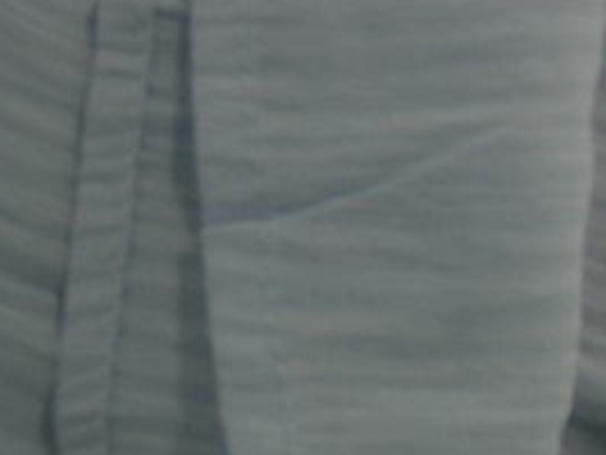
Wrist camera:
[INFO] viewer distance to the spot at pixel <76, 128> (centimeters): 14
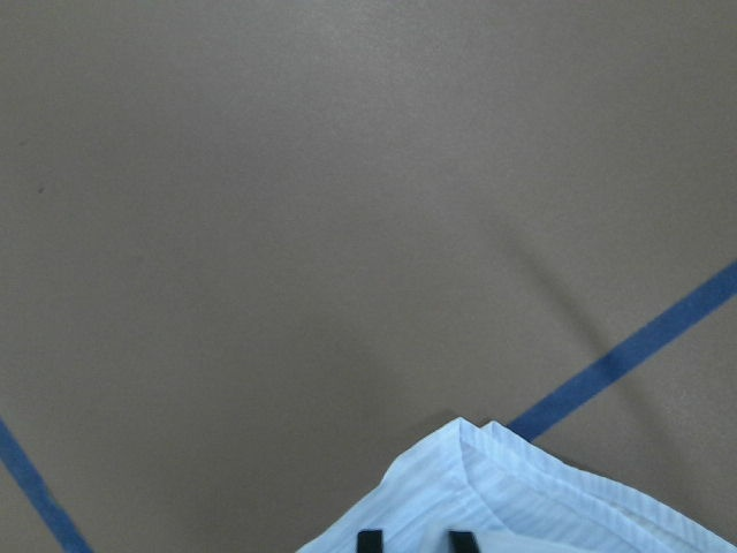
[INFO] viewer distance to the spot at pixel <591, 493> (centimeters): 19
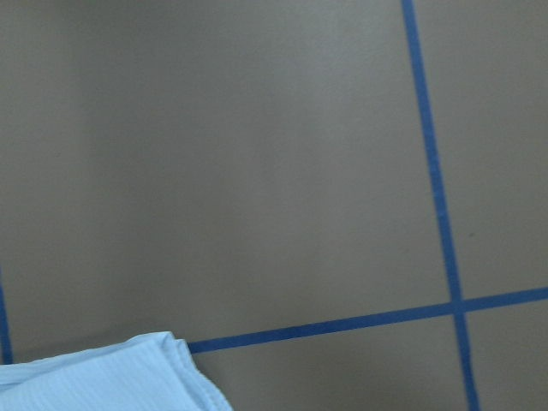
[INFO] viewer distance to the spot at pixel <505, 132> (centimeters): 33
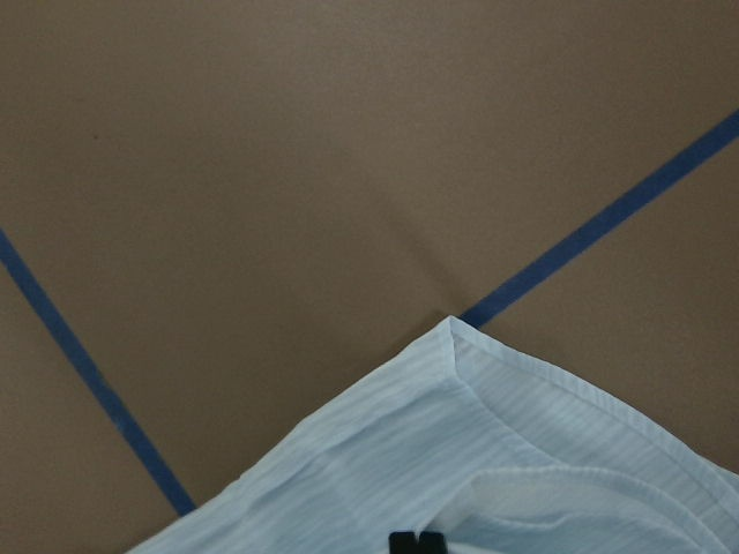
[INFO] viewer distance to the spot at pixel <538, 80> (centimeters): 25
